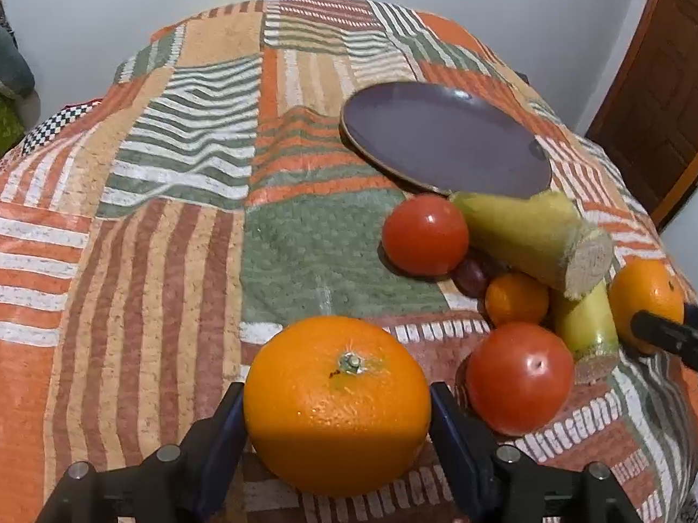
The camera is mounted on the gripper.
Looking at the frame, which way is the dark purple plate seen at [442, 139] from the red fruit seen at [424, 236], up or down?
up

For the red fruit seen at [424, 236] to reach the dark purple plate seen at [442, 139], which depth direction relative to the camera is needed: farther or closer?
farther

Is the red fruit seen at [424, 236] less wide than 10 cm?
yes

